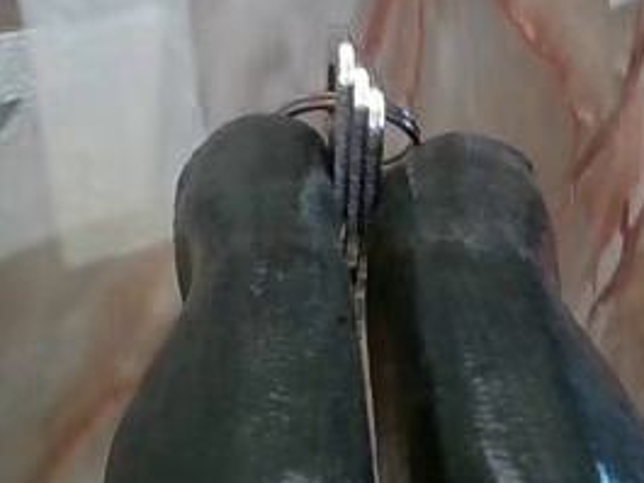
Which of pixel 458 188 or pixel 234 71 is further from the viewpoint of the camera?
pixel 234 71

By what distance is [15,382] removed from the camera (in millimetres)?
154

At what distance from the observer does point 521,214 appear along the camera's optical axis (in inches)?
3.27

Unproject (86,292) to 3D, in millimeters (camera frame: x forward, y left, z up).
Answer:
(161, 38, -8)

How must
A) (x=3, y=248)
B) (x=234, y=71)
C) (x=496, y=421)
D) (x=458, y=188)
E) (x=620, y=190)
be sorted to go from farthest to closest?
(x=620, y=190)
(x=234, y=71)
(x=3, y=248)
(x=458, y=188)
(x=496, y=421)

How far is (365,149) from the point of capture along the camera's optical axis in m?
0.10

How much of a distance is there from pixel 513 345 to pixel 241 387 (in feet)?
0.06

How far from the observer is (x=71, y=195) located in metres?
0.15

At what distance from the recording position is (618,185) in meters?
0.38

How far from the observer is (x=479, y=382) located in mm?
63

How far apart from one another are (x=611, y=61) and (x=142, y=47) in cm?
22.3

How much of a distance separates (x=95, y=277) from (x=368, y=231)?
0.08m

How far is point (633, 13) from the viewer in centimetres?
34.0

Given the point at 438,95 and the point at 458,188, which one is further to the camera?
the point at 438,95

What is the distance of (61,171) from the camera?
0.483 feet

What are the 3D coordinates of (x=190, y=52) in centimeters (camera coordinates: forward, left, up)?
(16.3, 2.2, 3.2)
